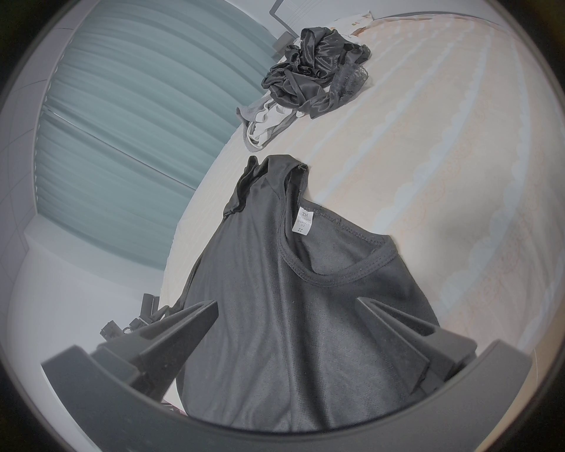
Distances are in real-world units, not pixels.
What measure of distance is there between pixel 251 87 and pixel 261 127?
4.152 feet

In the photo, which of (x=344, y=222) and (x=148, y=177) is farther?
(x=148, y=177)

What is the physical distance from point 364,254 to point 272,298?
109mm

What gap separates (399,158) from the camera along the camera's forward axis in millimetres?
119

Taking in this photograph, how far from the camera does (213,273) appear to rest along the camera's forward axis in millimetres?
296

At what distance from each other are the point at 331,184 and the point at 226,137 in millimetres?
1516

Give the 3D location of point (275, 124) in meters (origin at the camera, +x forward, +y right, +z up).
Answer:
(0.323, -0.015, 0.241)

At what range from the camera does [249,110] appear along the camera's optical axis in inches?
13.68

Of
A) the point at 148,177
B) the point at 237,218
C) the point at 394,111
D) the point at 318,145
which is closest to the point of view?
the point at 394,111

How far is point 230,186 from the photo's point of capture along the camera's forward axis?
45.3 cm

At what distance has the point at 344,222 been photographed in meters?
0.141

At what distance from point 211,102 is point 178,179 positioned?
2.764ft

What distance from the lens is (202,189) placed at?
0.918 meters

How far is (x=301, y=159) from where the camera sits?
0.236m

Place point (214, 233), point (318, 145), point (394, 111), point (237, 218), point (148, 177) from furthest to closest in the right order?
point (148, 177)
point (214, 233)
point (237, 218)
point (318, 145)
point (394, 111)

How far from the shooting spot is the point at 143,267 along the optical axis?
1.877m

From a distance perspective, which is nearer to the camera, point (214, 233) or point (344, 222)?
point (344, 222)

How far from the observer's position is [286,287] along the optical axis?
147mm

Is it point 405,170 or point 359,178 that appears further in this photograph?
point 359,178

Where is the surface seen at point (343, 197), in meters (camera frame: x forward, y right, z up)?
(0.153, 0.066, 0.031)

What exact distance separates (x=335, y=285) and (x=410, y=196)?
101 millimetres

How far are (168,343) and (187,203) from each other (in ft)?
6.236

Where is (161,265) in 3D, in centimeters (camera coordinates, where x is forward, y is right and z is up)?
(205.1, -197.2, -64.8)
